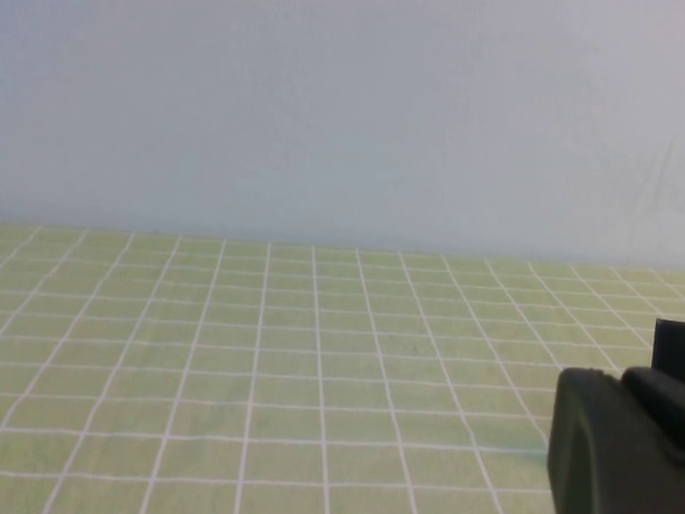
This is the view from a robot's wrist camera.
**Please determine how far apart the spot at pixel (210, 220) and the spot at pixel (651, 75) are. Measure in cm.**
Roughly 49.6cm

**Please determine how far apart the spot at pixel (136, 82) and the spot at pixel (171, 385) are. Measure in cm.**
Roughly 36.7cm

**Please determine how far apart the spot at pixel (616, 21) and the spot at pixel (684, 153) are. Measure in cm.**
Roughly 16.5cm

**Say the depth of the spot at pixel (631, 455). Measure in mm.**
Roughly 80mm

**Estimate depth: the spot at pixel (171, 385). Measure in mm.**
Roughly 508mm

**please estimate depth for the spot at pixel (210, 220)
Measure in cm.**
Roughly 80.4cm

